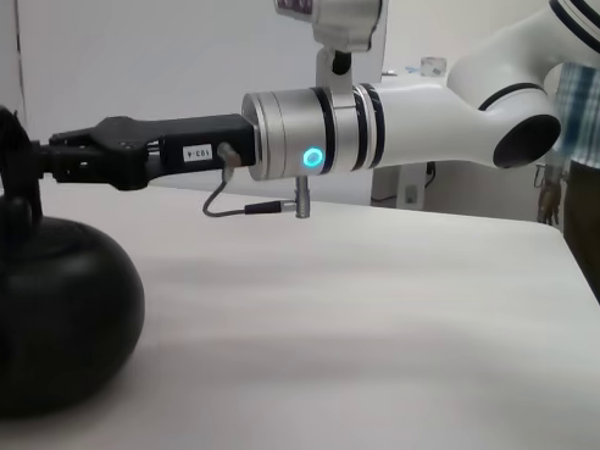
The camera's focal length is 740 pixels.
Please report the distance between the lens and pixel (18,268).
a: 0.375 m b: 0.234 m
a
How far is pixel (488,379) from where the picture was taken?
a: 0.461 m b: 0.317 m
a
Check whether the distance from the camera to pixel (209,90) exceeds 0.5 m.
a: Yes b: No
a
farther from camera: pixel (404,194) or pixel (173,371)?
a: pixel (404,194) b: pixel (173,371)
a
